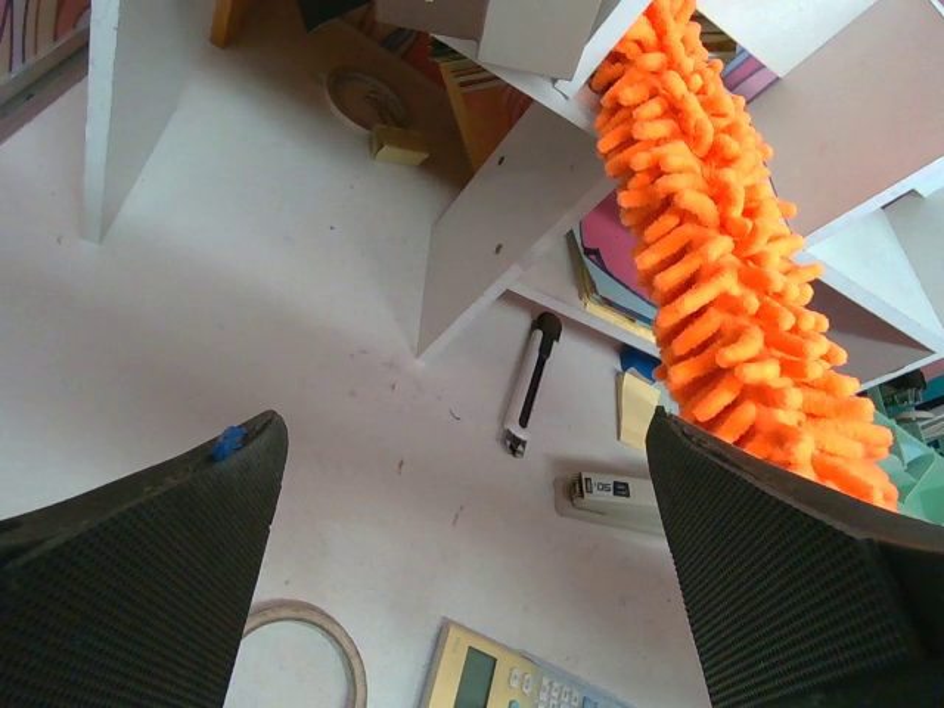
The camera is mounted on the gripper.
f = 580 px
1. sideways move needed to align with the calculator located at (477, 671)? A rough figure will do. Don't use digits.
Five millimetres right.
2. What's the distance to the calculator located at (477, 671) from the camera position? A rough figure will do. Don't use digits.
Three hundred sixty-three millimetres.
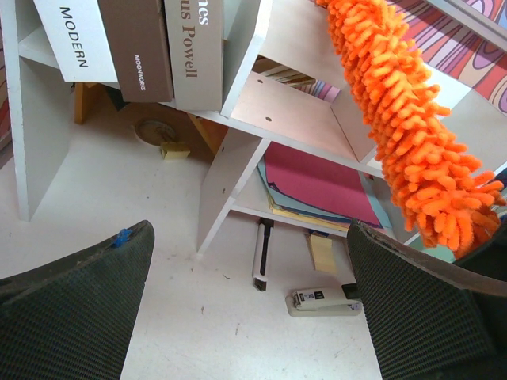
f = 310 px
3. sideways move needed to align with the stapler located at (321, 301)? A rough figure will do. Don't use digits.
One hundred seven millimetres right.
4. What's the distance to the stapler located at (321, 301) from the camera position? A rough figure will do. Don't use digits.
Four hundred eighty-two millimetres.
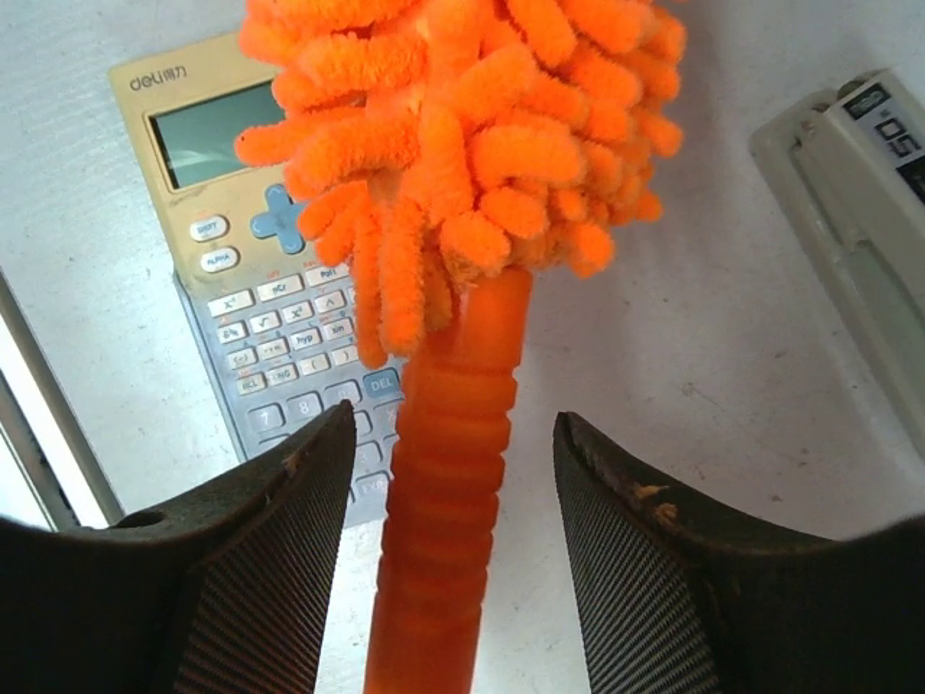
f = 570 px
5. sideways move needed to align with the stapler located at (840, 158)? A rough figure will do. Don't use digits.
One hundred eleven millimetres right.
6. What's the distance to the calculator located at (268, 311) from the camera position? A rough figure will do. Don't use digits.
One hundred seventy-nine millimetres.
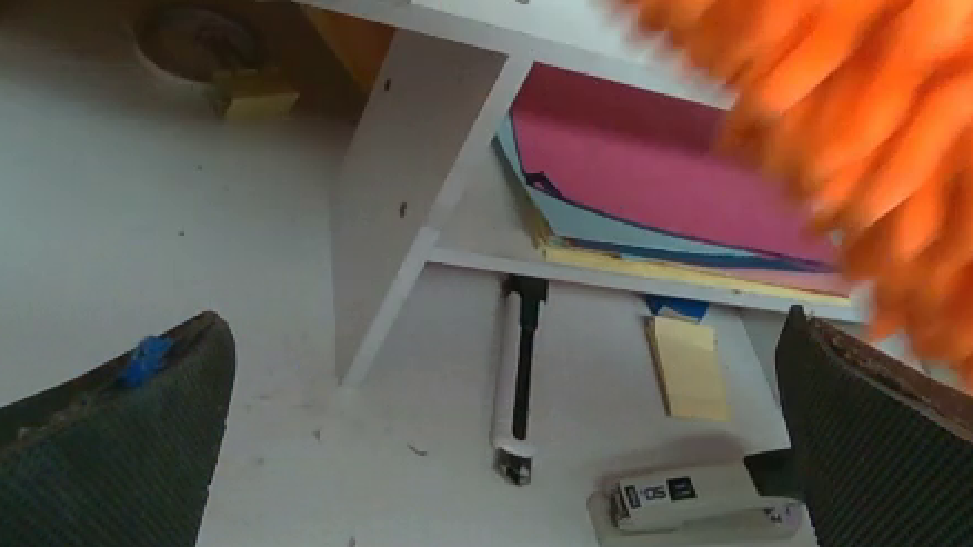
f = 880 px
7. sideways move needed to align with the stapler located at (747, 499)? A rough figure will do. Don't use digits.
One hundred thirty-four millimetres right.
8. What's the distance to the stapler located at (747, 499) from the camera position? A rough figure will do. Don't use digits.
Four hundred ninety-two millimetres.
